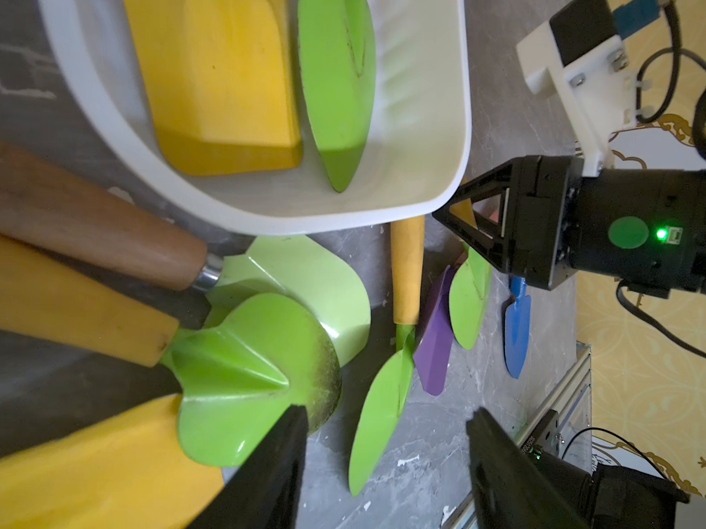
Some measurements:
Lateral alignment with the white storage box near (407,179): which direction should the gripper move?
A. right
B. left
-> A
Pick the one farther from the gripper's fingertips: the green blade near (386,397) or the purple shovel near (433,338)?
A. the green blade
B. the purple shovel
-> B
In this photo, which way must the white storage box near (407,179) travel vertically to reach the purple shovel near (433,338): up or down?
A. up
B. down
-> B
